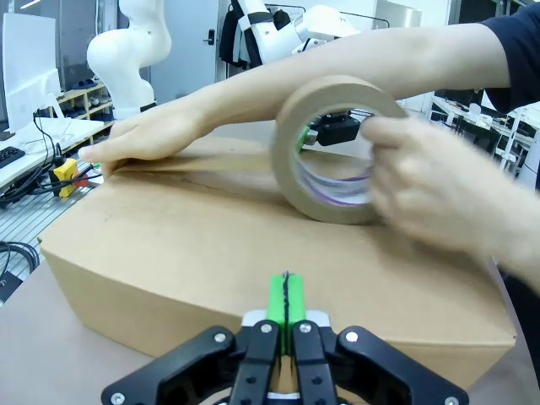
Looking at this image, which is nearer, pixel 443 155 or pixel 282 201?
pixel 443 155

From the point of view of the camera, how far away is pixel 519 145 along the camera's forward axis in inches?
89.87

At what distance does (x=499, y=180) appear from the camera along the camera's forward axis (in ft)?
0.491

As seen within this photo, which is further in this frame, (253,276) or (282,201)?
(282,201)

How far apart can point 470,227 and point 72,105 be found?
3507mm

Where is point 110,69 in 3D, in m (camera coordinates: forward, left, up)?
(0.538, 0.345, 0.305)

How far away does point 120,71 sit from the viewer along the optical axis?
558mm

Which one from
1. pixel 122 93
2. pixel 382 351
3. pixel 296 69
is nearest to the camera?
pixel 382 351

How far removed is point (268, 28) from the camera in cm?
49.5

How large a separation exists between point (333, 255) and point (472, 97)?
3.911 meters

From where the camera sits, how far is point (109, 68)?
535 millimetres

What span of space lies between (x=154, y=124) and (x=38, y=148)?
0.843 m

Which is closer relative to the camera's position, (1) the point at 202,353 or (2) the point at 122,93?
(1) the point at 202,353

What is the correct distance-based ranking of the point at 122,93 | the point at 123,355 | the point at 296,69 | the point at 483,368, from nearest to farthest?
1. the point at 483,368
2. the point at 123,355
3. the point at 296,69
4. the point at 122,93

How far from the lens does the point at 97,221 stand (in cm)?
21.1

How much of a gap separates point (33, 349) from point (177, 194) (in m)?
0.214

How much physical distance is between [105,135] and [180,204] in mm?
3331

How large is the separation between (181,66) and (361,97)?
4023 millimetres

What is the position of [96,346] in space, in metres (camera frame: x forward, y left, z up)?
(0.224, 0.159, -0.124)

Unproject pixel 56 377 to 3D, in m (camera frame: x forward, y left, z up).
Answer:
(0.187, 0.188, -0.147)

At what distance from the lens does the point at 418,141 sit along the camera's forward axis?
0.555 ft

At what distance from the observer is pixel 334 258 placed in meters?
0.201

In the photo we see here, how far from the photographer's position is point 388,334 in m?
0.151
